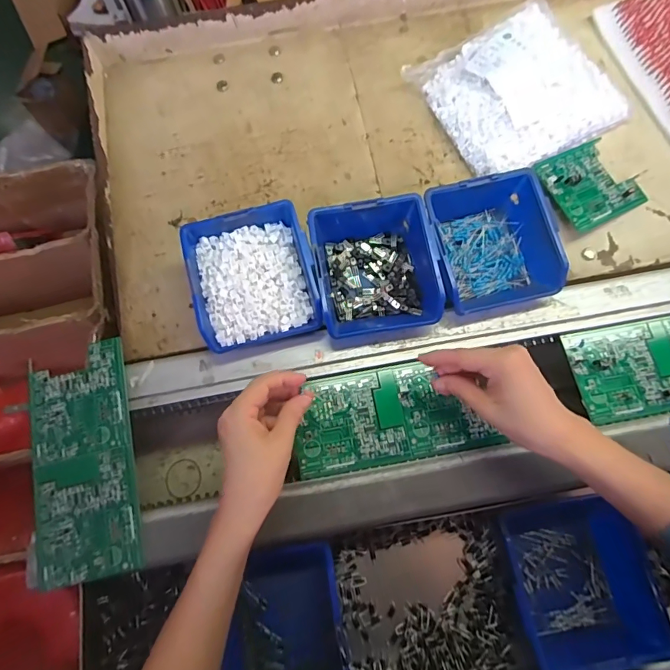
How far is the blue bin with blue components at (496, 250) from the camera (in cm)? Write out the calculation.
Opposite edges: (483, 177), (512, 304)
Actual span ≈ 13.8 cm
Span in the image = √((512 - 483)² + (304 - 177)²) = 130 px
Focal length ≈ 440 px
Distance = focal length · actual span / span in the image = 440 · 13.8 / 130 = 46.7 cm
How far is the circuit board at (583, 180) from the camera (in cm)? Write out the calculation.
Opposite edges: (570, 148), (611, 220)
Actual span ≈ 9.5 cm
Span in the image = √((611 - 570)² + (220 - 148)²) = 83 px
Distance = focal length · actual span / span in the image = 440 · 9.5 / 83 = 50.4 cm
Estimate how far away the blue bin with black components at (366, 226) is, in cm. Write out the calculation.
Opposite edges: (365, 200), (387, 331)
Actual span ≈ 13.8 cm
Span in the image = √((387 - 365)² + (331 - 200)²) = 133 px
Distance = focal length · actual span / span in the image = 440 · 13.8 / 133 = 45.7 cm
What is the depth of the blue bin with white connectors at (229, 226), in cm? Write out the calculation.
Opposite edges: (237, 211), (268, 343)
Actual span ≈ 14.0 cm
Span in the image = √((268 - 237)² + (343 - 211)²) = 136 px
Distance = focal length · actual span / span in the image = 440 · 14.0 / 136 = 45.3 cm
